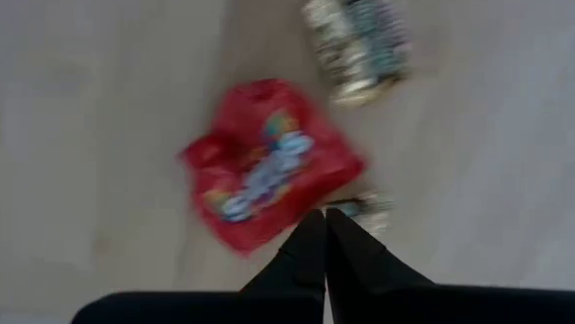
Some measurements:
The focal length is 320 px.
[request] The point at (397, 109) or the point at (468, 266), farther from camera?
[reply] point at (468, 266)
[request] How far back from the lens is the point at (360, 228)? Use centimeters. A rough figure will do. Just the number.
[reply] 9
[request] what's the real distance the point at (245, 11) to the point at (566, 250)
Use centimeters. A rough figure will do. Just the number.
[reply] 20
[request] From the viewpoint of this shot, is the point at (566, 250) under 8cm away?
[reply] no
[request] Can you see whether the point at (245, 11) or the point at (494, 283) is farther from the camera?
[reply] point at (494, 283)
[request] Please compute the straight-line distance between the point at (397, 109) and the point at (494, 283). Use centimeters. A rough figure will do. Just the number.
[reply] 12
